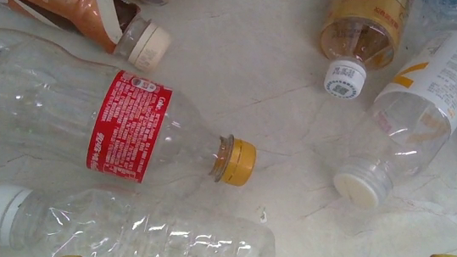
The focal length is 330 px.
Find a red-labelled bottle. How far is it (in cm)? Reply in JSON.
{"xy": [114, 125], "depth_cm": 17.0}
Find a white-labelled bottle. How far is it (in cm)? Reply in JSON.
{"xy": [411, 117], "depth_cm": 25.4}
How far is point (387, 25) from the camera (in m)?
0.253
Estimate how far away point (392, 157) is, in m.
0.248
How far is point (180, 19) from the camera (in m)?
0.263
